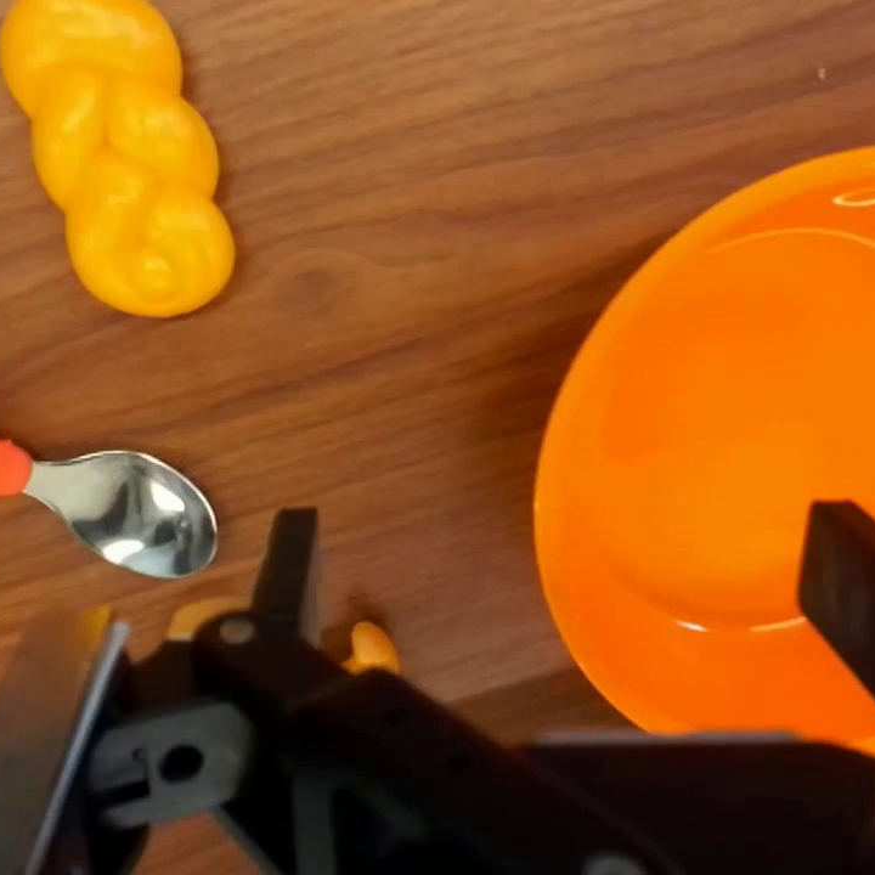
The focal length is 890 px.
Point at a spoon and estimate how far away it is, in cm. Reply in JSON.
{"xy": [125, 500], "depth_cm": 23.5}
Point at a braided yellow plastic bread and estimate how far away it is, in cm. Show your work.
Position in the image: (125, 156)
Edges: (40, 177), (204, 121)
Size in pixels = √((204 − 40)² + (177 − 121)²) = 173 px
Physical size ≈ 3.8 cm
Distance = focal length × physical size / size in pixels = 890 × 3.8 / 173 = 19.5 cm
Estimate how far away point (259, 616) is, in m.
0.118
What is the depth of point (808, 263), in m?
0.244
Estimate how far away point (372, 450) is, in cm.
24.7
